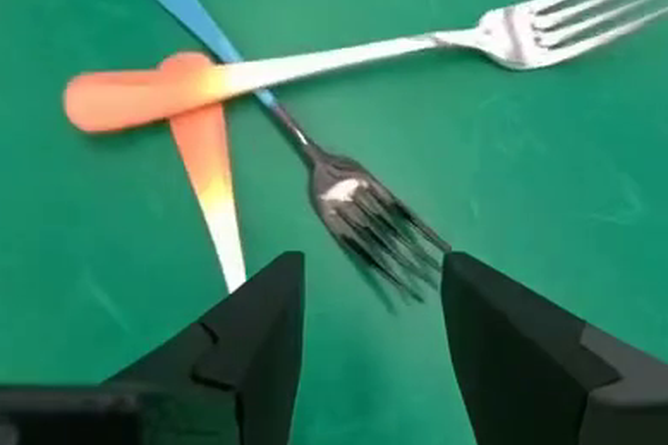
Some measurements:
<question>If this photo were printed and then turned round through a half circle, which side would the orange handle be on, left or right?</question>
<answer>right</answer>
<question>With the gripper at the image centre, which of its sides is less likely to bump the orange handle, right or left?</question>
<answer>right</answer>
